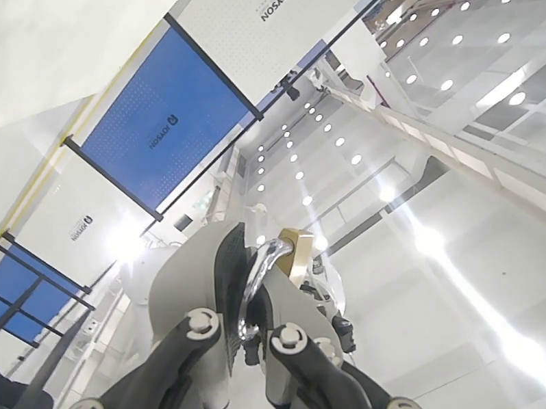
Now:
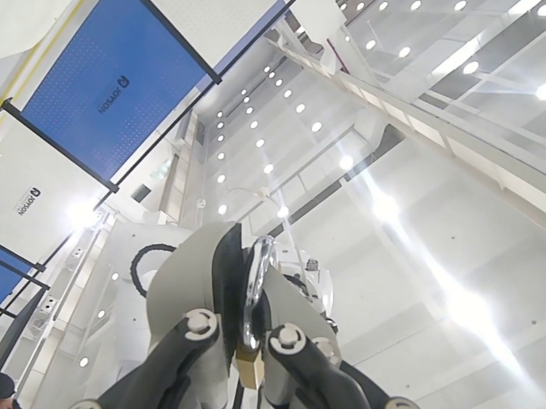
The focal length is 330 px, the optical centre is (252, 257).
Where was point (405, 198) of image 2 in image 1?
[451, 231]
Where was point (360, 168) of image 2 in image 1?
[402, 200]
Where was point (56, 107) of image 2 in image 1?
[111, 142]
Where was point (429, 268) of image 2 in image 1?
[478, 305]
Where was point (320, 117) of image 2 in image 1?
[360, 151]
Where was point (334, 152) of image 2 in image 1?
[374, 185]
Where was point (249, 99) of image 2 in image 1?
[289, 134]
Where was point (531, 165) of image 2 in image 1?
out of view
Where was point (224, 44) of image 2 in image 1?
[266, 84]
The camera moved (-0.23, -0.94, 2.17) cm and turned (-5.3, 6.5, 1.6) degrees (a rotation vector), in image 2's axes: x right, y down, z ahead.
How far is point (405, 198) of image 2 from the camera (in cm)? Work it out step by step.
Same point in image 1: (451, 231)
Lens distortion: small
Without the rotation = (451, 231) rotated by (5.3, -6.5, -1.6) degrees = (404, 198)
Disparity in x = 404 - 405 = -1 px, too small to triangulate
Depth by eye ≈ 861.4 cm
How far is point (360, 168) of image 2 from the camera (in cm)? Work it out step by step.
Same point in image 1: (402, 200)
Lens distortion: small
Without the rotation = (402, 200) rotated by (5.3, -6.5, -1.6) degrees = (359, 168)
Disparity in x = 359 - 360 = -1 px, too small to triangulate
Depth by eye ≈ 966.8 cm
